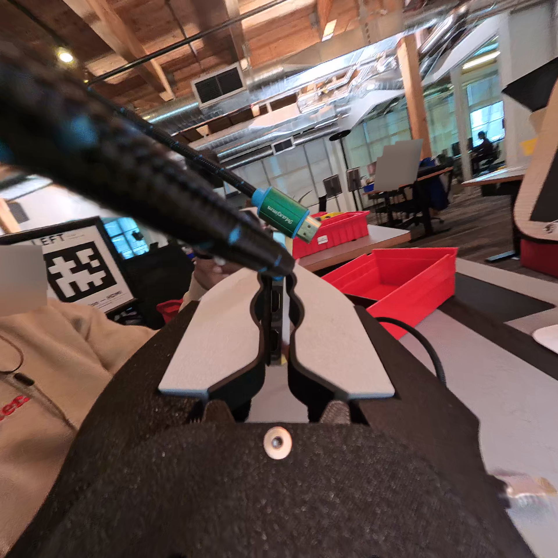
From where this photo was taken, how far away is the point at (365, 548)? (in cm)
3.7 cm
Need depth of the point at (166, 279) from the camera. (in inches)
49.2 in
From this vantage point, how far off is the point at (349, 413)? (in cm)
5.9 cm
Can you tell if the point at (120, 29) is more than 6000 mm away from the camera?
no
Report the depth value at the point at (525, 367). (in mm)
304 mm
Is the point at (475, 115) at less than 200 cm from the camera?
no
